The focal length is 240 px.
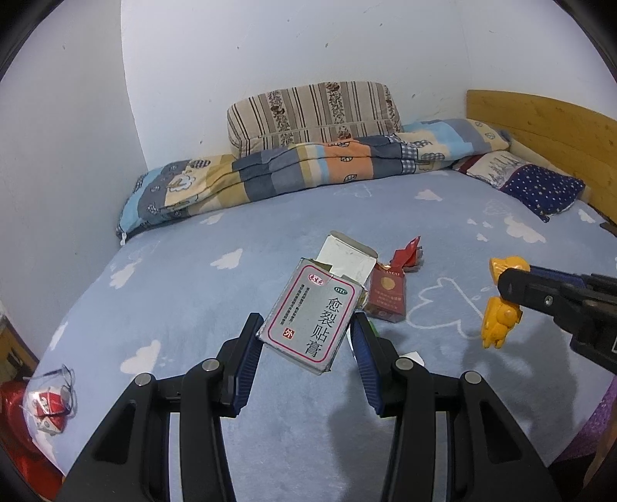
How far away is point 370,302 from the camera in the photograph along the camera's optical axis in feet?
0.944

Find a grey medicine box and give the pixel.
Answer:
[312,313]

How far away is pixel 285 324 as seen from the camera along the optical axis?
10.3 centimetres

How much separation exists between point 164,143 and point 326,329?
1346mm

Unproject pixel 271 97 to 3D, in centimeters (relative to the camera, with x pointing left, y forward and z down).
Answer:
(16.1, 87.1, -70.8)

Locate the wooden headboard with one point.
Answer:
(547, 131)

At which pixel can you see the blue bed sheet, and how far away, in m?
(192, 309), 0.392 m

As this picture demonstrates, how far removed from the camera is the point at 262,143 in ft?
2.987

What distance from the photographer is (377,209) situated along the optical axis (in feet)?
2.003

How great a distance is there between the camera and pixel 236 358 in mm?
82

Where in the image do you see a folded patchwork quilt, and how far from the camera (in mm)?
(308, 170), 794 mm

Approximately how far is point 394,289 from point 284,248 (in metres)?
0.272

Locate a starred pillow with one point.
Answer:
(540, 189)

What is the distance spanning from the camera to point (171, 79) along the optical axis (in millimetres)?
806

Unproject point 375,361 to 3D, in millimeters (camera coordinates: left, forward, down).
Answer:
(-25, 81, 39)

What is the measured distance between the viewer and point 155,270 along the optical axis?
54.5 centimetres

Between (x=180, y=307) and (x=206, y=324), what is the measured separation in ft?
0.306

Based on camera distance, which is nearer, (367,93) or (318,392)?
(318,392)

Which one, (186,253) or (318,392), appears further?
(186,253)

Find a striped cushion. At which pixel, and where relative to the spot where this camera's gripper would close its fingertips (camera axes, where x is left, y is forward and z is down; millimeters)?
[312,115], offset (-21, 779, -656)

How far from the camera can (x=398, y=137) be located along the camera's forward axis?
32.03 inches

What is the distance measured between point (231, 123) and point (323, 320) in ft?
3.408

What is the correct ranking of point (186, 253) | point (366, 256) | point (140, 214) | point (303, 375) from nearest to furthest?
point (366, 256) < point (303, 375) < point (186, 253) < point (140, 214)
